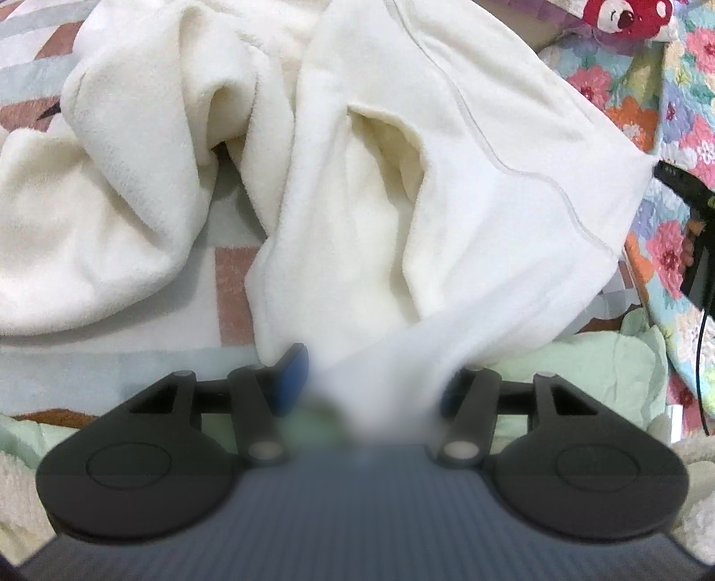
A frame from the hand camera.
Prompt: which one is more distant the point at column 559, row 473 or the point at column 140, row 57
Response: The point at column 140, row 57.

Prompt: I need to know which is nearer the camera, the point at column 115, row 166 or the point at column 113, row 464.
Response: The point at column 113, row 464.

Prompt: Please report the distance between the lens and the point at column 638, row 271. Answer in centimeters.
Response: Around 49.3 centimeters.

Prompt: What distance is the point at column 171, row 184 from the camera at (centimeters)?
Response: Around 11.6 centimeters.

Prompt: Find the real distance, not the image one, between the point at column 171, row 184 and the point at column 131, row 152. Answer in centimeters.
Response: Around 2.3 centimeters.

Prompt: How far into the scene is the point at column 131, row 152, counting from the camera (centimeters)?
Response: Around 9.9 centimeters.

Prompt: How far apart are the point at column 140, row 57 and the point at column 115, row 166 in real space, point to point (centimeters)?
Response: Around 4.4 centimeters.

